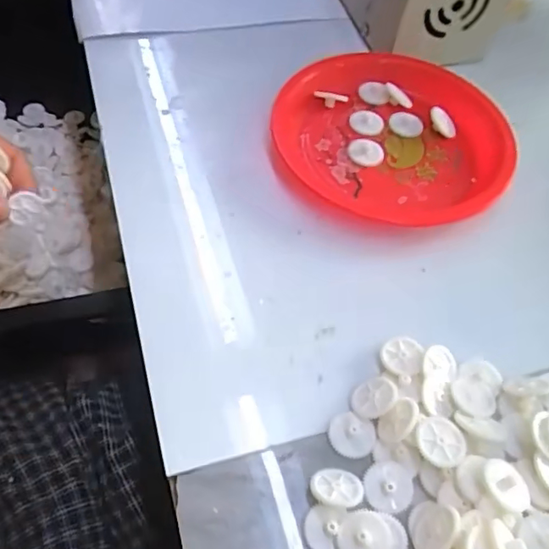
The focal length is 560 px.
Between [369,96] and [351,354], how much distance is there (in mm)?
201

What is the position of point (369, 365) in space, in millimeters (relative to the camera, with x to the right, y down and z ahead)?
(48, 45, 278)

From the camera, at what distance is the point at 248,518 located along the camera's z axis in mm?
236

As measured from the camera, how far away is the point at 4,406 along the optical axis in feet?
1.220

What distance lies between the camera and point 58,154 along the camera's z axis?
0.581 meters

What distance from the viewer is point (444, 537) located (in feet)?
0.715

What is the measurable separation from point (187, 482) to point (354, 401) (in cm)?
8.5

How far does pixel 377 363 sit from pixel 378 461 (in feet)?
0.163

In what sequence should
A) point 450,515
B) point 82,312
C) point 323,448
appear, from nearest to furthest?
point 450,515, point 323,448, point 82,312

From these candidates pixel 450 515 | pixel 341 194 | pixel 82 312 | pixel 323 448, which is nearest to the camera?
pixel 450 515

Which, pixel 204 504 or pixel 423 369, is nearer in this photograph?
pixel 204 504

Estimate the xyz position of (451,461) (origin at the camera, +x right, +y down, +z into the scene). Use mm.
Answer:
(76, 81, 240)

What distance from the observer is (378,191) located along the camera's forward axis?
0.341 metres

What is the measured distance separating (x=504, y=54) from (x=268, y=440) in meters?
0.350

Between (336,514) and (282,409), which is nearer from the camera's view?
(336,514)

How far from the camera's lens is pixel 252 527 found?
234 millimetres

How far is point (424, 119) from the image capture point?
0.378 m

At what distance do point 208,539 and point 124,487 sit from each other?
11.0 centimetres

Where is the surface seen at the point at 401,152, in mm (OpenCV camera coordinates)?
(82, -79, 358)

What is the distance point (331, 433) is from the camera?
25.7 cm

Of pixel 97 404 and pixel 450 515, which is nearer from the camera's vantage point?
pixel 450 515

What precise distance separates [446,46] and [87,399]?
35.2cm

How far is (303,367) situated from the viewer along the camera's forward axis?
0.278 m
